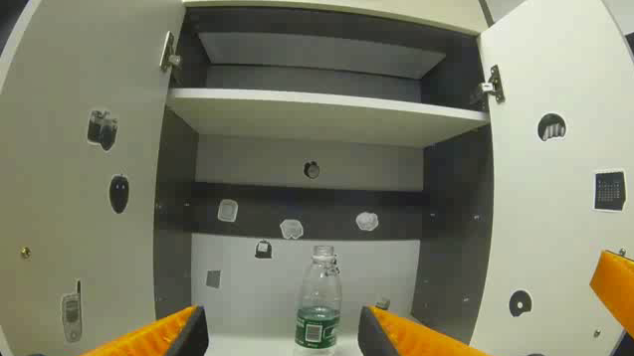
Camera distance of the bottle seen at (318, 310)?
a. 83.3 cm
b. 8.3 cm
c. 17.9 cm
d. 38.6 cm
d
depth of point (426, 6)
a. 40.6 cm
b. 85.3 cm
a
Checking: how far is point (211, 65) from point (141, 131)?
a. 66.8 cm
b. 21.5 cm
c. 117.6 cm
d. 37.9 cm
d
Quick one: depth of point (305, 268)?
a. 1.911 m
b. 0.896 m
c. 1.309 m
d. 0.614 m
d
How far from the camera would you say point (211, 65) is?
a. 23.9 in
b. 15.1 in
a
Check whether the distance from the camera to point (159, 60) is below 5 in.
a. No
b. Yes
a
